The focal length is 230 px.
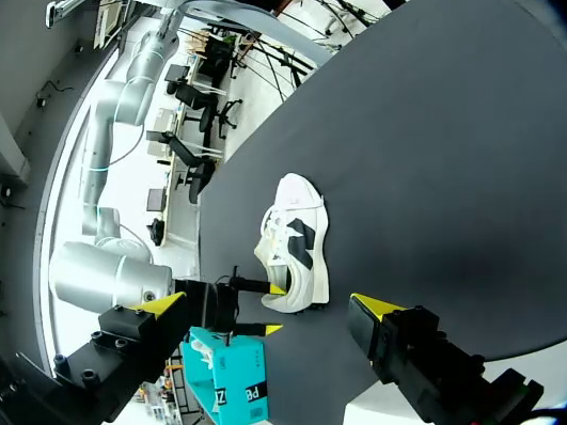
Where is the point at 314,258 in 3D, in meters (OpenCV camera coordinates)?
(0.060, 0.089, 0.426)

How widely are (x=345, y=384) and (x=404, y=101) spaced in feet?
1.753

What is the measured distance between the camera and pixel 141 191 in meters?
2.960

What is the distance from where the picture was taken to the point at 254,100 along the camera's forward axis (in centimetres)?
263.4

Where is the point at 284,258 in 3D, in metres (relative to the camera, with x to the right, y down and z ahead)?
(0.002, 0.084, 0.401)

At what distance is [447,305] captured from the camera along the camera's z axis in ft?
0.767

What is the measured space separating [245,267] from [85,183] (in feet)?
1.796

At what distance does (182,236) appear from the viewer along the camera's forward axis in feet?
10.270

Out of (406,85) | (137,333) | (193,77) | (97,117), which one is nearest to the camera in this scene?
(137,333)

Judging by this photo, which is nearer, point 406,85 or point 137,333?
point 137,333

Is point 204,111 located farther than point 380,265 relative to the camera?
Yes

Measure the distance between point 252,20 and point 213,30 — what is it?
5.813m

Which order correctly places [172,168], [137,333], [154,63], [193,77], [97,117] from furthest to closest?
[193,77], [172,168], [154,63], [97,117], [137,333]

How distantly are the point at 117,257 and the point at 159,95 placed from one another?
467.5 centimetres

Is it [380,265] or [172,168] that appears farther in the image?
[172,168]

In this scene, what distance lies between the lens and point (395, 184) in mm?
335

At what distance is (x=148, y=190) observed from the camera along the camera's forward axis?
2894 millimetres

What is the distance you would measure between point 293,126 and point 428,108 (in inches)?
14.55

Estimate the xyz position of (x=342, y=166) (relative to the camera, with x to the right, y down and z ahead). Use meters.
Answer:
(0.117, -0.092, 0.432)

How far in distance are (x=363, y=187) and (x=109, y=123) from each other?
656 millimetres

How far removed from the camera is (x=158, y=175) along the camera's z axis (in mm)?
3189

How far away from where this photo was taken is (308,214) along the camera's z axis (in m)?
0.435

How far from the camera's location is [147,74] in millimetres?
499
